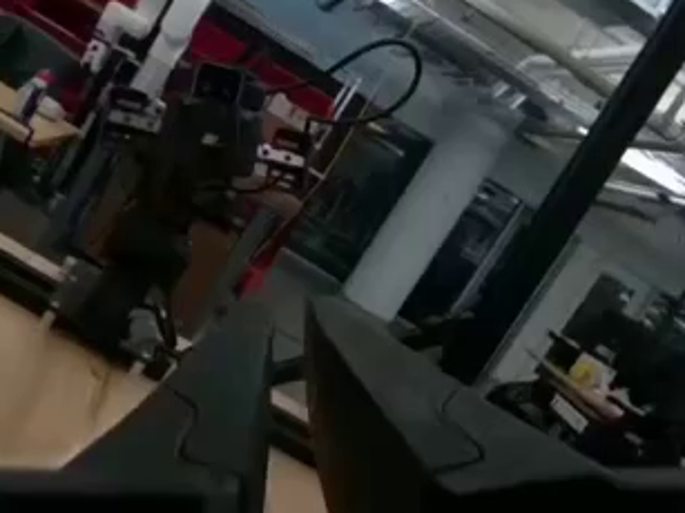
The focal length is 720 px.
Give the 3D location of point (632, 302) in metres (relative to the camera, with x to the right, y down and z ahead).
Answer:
(1.886, 0.289, 5.149)

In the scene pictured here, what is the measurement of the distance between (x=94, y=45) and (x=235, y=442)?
8.174 feet

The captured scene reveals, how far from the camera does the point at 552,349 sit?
512.9 centimetres

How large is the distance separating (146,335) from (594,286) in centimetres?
473.9

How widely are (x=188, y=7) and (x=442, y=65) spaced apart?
304.0 centimetres

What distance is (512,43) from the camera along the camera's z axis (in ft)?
16.165

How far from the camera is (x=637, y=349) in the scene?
489.0cm

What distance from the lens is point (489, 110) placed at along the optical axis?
506.0 cm

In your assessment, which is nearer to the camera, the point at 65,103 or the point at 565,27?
the point at 65,103

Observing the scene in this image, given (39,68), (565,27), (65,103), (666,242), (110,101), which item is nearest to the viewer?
(110,101)

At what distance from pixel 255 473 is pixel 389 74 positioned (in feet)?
16.169

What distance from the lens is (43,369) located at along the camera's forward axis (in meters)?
0.632

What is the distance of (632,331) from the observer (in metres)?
4.997

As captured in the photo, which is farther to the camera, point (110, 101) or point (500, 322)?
point (500, 322)

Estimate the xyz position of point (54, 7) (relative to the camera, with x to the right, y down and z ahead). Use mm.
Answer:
(-1643, -1424, 3858)

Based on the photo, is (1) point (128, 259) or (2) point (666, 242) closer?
(1) point (128, 259)

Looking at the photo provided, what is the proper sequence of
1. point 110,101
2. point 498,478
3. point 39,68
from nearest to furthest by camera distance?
point 498,478 < point 110,101 < point 39,68

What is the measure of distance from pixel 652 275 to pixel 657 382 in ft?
2.703

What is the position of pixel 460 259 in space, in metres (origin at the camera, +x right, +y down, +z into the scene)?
(0.767, 0.012, 5.048)

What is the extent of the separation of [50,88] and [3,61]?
38.13 inches

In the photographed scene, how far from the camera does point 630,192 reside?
511.2 cm

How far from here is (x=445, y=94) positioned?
499.6cm

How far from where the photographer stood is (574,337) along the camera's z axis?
201.47 inches
